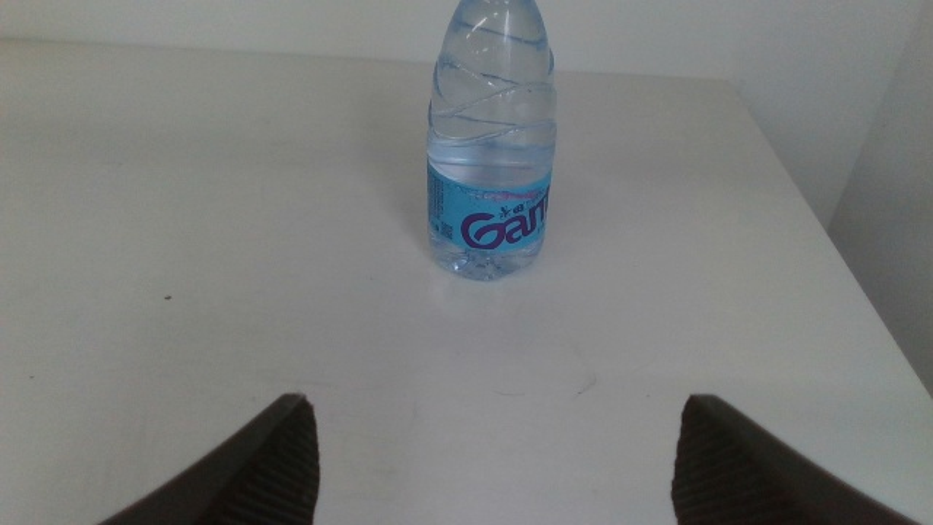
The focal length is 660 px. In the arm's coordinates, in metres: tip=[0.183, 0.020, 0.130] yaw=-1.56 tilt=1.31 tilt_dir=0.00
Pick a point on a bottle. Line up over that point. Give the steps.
Bottle: at (493, 96)
Where the gripper would land: below the image
Offset right in the image ~ 0.005 m
Offset up in the image ~ 0.207 m
Image right, in the arm's axes = (cos(yaw), sin(yaw)) = (cos(-1.56), sin(-1.56)) = (0.011, -1.000)
Image up, in the arm's axes = (-sin(yaw), cos(yaw)) = (1.000, 0.011)
Move = offset right * image right + offset up * image up = 0.005 * (0.011, -1.000) + 0.207 * (1.000, 0.011) = (0.207, -0.003) m
Target = tip + move = (0.183, 0.020) + (0.207, -0.003) = (0.390, 0.017) m
Length of the move = sqrt(0.207**2 + (-0.003)**2) = 0.207 m
Lined up before moving (within 0.02 m)? 0.207 >= 0.02, so no
